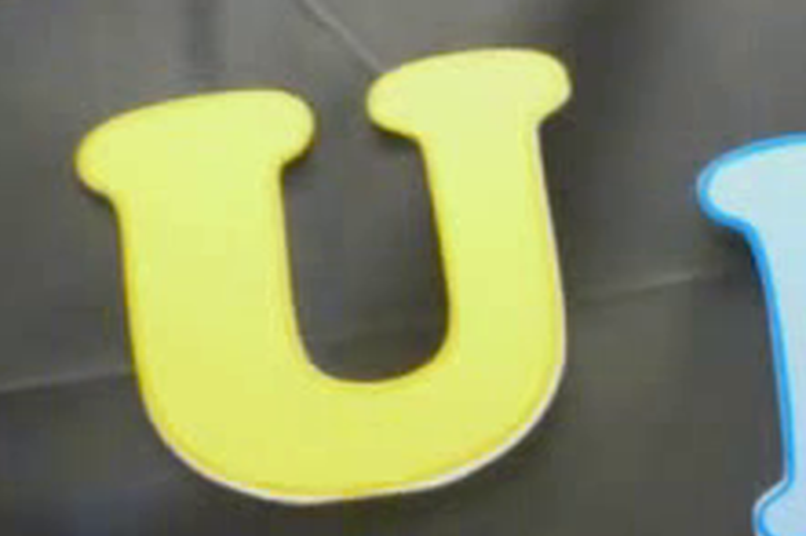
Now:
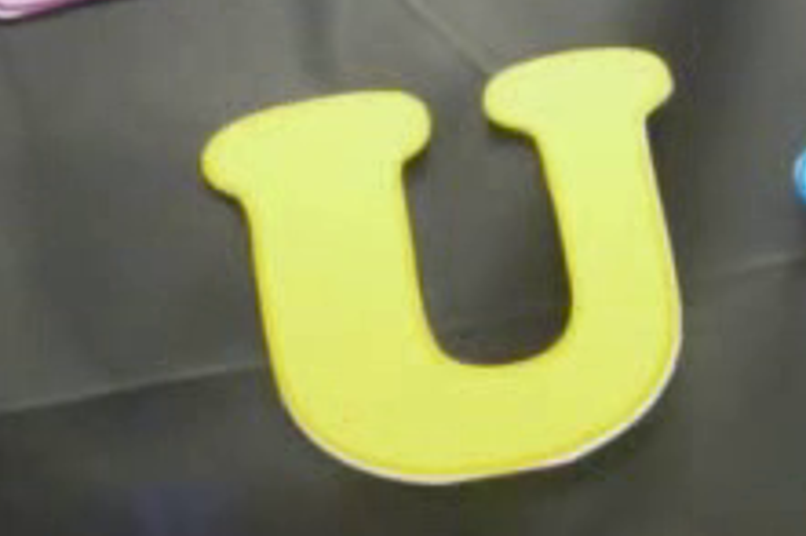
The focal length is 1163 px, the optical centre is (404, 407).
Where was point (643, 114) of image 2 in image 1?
[536, 121]
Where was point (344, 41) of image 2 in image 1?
[233, 38]
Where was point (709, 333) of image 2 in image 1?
[600, 354]
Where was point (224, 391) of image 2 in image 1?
[88, 399]
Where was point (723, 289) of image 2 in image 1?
[618, 308]
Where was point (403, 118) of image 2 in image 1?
[284, 119]
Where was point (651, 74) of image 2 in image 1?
[546, 78]
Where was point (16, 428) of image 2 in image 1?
out of view
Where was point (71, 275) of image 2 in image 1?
out of view
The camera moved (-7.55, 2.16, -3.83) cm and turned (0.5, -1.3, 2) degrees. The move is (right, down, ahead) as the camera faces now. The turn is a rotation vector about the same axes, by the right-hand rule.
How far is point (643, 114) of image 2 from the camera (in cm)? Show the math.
In image 1: (536, 121)
Lens distortion: too large to triangulate
Depth ≈ 84.0 cm
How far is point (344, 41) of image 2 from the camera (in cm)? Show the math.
In image 1: (233, 38)
Lens distortion: too large to triangulate
Depth ≈ 88.5 cm
